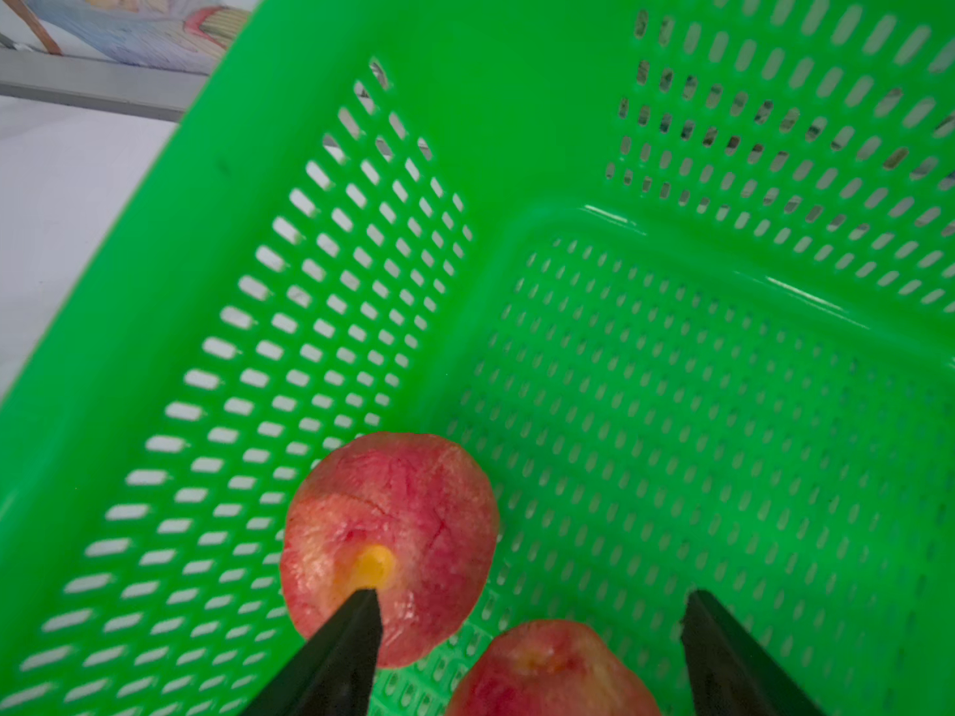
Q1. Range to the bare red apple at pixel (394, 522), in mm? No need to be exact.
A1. 108 mm.

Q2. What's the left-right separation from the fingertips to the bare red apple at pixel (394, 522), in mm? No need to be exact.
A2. Left: 34 mm.

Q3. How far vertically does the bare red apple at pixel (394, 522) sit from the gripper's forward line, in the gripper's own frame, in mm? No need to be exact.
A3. Up: 9 mm.

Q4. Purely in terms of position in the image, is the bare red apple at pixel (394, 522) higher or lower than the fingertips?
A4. Higher.

